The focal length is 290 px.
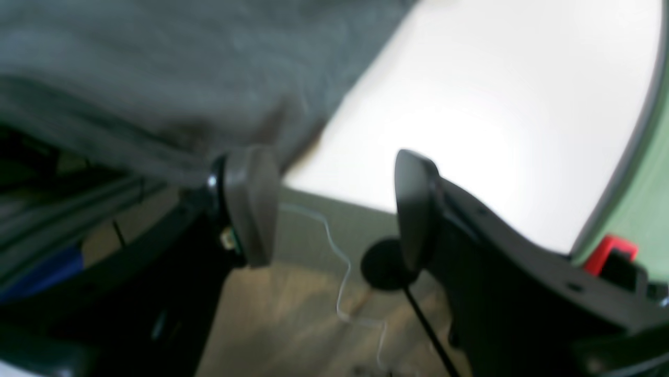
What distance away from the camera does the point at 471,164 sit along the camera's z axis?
168 millimetres

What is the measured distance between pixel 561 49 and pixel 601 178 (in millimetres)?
87

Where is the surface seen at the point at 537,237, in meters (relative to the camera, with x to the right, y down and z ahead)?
(0.133, 0.032, 0.188)

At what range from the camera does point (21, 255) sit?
0.256m

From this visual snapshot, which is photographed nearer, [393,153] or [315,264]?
[393,153]

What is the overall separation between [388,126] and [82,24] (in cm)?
15.6

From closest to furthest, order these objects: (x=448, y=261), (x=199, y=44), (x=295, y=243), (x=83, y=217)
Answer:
(x=448, y=261) < (x=199, y=44) < (x=83, y=217) < (x=295, y=243)

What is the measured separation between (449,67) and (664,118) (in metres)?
0.143

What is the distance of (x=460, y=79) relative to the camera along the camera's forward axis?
153 millimetres

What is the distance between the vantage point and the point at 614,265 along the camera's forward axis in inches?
7.44

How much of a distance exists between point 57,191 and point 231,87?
29.0 cm

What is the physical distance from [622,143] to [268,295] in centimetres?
102.3

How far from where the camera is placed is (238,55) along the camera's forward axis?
146 mm

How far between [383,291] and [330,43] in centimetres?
104.5

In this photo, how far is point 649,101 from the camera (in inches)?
6.61

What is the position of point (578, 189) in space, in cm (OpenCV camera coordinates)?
(15.5, 0.0, 18.1)

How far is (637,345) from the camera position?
44mm

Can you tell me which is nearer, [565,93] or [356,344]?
[565,93]

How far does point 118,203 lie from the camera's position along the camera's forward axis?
1.234 ft

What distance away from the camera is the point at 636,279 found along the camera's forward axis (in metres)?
0.179

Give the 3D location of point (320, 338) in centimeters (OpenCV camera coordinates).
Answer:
(-5.7, 57.3, 109.9)

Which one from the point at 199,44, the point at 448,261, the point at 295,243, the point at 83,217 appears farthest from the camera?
the point at 295,243
